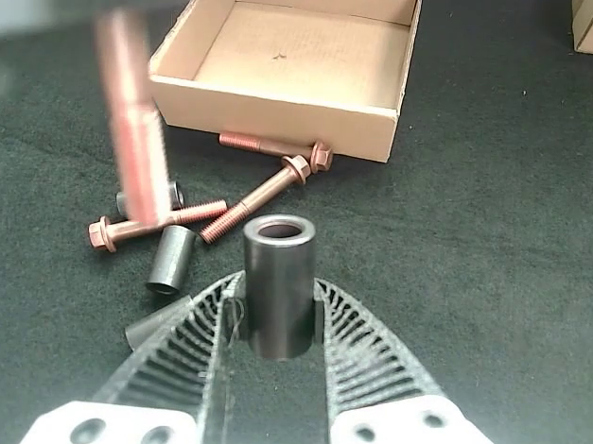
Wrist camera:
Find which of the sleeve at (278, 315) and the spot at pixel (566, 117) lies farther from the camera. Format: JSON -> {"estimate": "spot at pixel (566, 117)"}
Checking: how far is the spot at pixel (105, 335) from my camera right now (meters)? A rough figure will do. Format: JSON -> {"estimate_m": 0.22}
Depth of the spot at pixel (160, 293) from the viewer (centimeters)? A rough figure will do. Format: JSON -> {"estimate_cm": 23}
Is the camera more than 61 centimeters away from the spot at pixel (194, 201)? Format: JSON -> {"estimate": false}
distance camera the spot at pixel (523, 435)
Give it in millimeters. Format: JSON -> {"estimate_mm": 185}
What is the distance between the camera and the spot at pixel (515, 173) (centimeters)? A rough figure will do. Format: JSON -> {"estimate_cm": 27}
